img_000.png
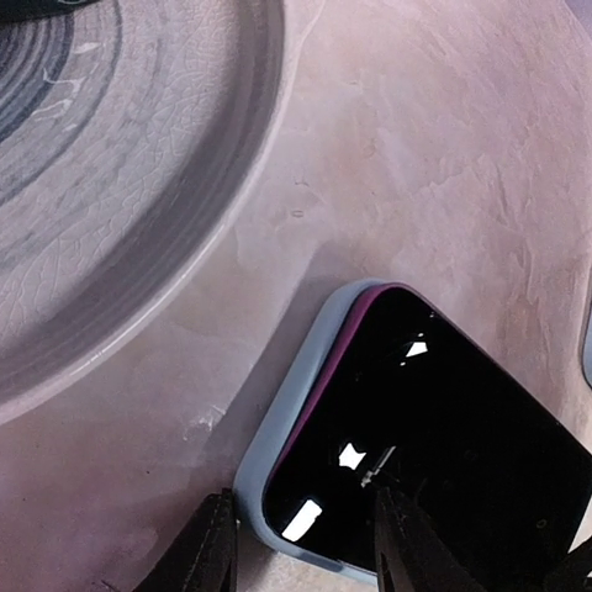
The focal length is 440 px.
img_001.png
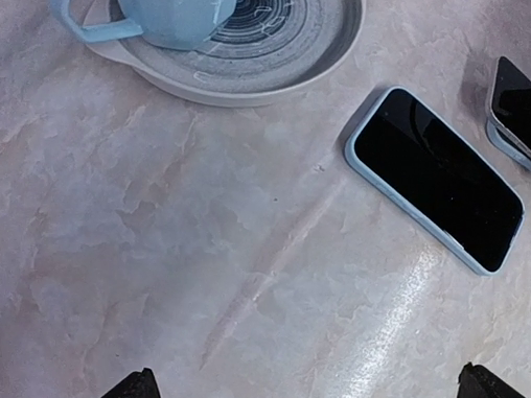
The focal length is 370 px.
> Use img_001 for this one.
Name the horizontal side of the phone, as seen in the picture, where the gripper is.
left
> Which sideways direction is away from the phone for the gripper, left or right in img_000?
left
